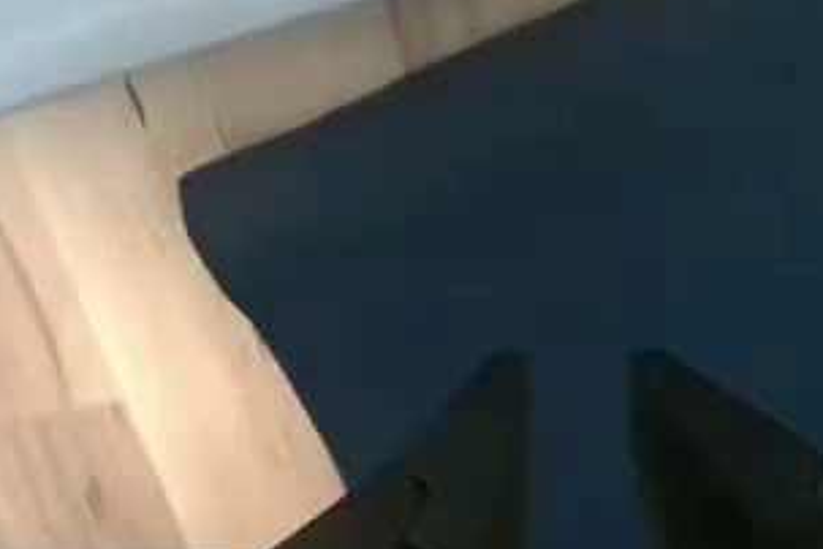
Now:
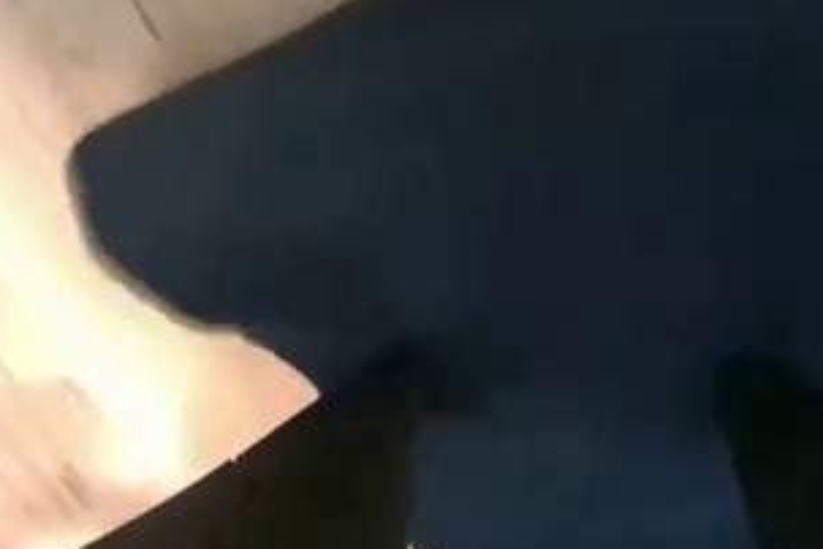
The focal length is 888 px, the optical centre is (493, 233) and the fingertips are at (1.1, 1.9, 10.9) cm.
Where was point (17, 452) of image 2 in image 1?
[59, 475]
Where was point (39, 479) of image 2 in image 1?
[68, 500]
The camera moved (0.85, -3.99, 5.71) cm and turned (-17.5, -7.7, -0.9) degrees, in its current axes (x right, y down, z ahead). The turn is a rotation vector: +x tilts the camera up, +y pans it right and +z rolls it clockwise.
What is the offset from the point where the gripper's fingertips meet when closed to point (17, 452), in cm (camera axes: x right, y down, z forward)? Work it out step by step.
In image 1: (59, 475)
Lens distortion: small
With the camera's turn undone = (59, 475) rotated by (17.5, 7.7, 0.9) degrees = (209, 187)
Shift in y = 187 − 452 = -265 px
Pixels from centre = 187 − 233 = -46 px
Depth = (focal length × move down − pixels from centre × move ahead) ÷ shift = (888 × (-3.99) − (-46) × 5.71) ÷ (-265) = (-3543.12 − (-262.66)) ÷ (-265) = -3280.46 ÷ (-265) = 12.4 cm
Right of the camera = (x − centre x) × depth ÷ focal length = (17 − 493) × 12.4 ÷ 888 = -6.6 cm
Down from the camera = (y − centre y) × depth ÷ focal length = (452 − 233) × 12.4 ÷ 888 = 3.1 cm
Offset = (right, down, depth) − fingertips = (-6.6, 3.1, 12.4) − (1.1, 1.9, 10.9) = (-7.7, 1.2, 1.5) cm
Is that point where the fingertips would close? no
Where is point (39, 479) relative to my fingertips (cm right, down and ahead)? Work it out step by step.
In image 1: (68, 500)
Lens distortion: small
With the camera's turn undone = (68, 500) rotated by (17.5, 7.7, 0.9) degrees = (219, 209)
Shift in y = 209 − 479 = -270 px
Pixels from centre = 209 − 233 = -24 px
Depth = (focal length × move down − pixels from centre × move ahead) ÷ shift = (888 × (-3.99) − (-24) × 5.71) ÷ (-270) = (-3543.12 − (-137.04)) ÷ (-270) = -3406.08 ÷ (-270) = 12.6 cm
Right of the camera = (x − centre x) × depth ÷ focal length = (39 − 493) × 12.6 ÷ 888 = -6.4 cm
Down from the camera = (y − centre y) × depth ÷ focal length = (479 − 233) × 12.6 ÷ 888 = 3.5 cm
Offset = (right, down, depth) − fingertips = (-6.4, 3.5, 12.6) − (1.1, 1.9, 10.9) = (-7.5, 1.6, 1.7) cm
Is that point where the fingertips would close? no
